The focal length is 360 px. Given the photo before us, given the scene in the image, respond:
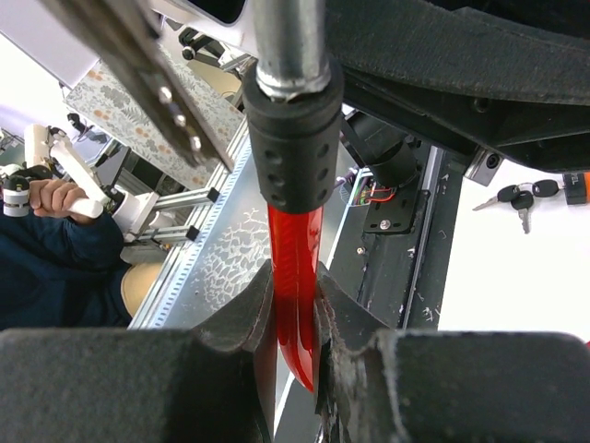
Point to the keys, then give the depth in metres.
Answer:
(521, 197), 0.405 metres

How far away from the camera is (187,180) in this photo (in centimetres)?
213.4

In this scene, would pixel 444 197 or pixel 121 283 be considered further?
pixel 121 283

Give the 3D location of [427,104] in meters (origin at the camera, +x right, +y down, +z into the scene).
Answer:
(0.040, -0.038, 0.112)

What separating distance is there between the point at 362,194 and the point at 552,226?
0.859ft

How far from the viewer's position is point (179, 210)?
3.094 feet

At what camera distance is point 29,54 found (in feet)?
5.59

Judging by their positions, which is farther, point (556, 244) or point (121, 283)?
point (121, 283)

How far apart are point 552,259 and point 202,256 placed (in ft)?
1.93

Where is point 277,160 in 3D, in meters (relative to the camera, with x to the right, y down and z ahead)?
(-0.004, -0.013, 0.071)

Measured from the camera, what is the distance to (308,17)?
0.176ft

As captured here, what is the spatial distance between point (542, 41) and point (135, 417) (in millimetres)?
105

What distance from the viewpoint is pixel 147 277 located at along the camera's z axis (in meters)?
0.91

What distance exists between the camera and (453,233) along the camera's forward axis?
446 millimetres

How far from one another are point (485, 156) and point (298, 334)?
3.83 inches

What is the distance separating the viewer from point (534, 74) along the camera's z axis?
3.31 inches

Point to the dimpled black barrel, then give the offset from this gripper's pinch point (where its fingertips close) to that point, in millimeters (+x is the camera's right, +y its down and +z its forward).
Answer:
(293, 138), offset (0, -34, -83)

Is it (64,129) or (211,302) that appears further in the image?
(64,129)

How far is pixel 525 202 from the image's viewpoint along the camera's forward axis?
0.40 metres
